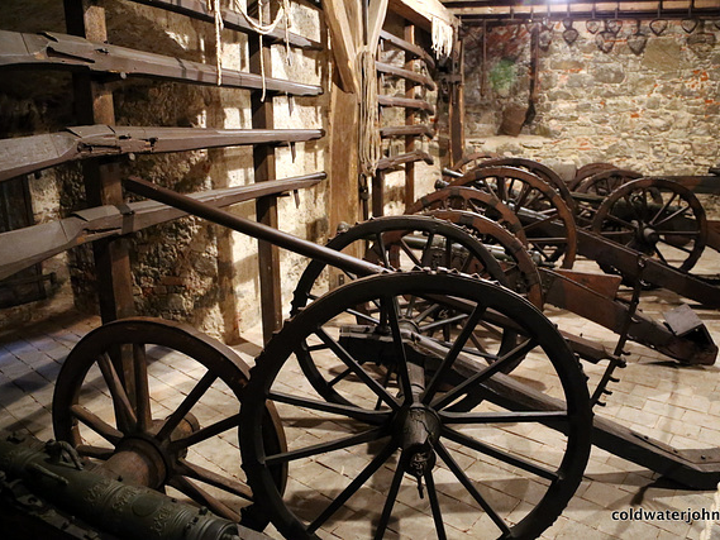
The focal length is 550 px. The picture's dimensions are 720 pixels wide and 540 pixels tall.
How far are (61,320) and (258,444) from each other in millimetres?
3514

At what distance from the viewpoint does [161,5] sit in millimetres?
2626

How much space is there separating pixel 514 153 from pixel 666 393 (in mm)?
6715

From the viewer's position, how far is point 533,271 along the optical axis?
3.34m

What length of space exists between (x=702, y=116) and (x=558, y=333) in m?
8.71

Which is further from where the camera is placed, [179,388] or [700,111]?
[700,111]

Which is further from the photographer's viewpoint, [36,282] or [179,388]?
[36,282]

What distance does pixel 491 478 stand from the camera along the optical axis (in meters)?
2.55

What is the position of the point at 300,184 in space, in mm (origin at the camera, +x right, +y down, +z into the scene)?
(-437, -634, 4061)

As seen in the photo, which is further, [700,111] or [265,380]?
[700,111]

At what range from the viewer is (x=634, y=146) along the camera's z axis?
8.91 meters

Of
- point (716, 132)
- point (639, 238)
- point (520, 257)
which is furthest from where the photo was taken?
point (716, 132)

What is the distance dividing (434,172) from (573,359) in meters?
7.51

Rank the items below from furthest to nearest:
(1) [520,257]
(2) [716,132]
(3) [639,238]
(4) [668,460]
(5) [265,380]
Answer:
(2) [716,132]
(3) [639,238]
(1) [520,257]
(4) [668,460]
(5) [265,380]

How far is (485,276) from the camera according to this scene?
12.8 feet

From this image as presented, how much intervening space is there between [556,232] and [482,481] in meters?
3.28

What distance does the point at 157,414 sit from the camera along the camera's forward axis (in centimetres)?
318

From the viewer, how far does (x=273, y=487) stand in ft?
6.20

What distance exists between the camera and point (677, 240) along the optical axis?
6025mm

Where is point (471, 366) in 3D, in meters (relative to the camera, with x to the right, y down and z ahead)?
(0.43, 0.37, 2.13)

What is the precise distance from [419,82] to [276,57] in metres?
2.92

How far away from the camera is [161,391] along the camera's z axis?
11.3ft

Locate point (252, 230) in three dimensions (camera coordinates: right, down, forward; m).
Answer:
(-0.49, -0.18, 2.53)
